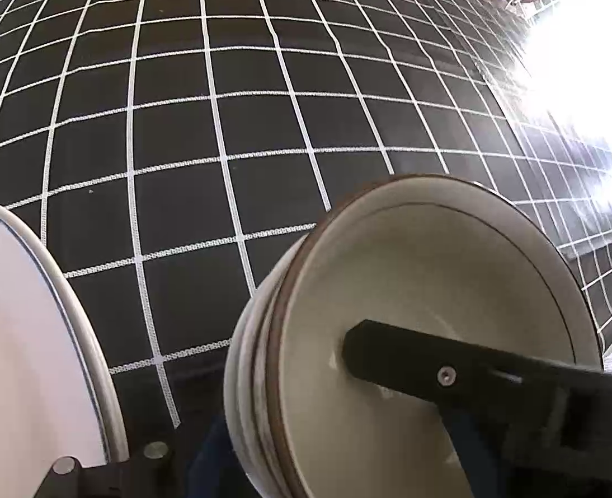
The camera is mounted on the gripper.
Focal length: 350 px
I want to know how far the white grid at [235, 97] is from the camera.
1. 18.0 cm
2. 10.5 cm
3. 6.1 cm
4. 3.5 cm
1
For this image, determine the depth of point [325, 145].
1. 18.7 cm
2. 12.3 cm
1
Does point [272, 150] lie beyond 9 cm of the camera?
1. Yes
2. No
1
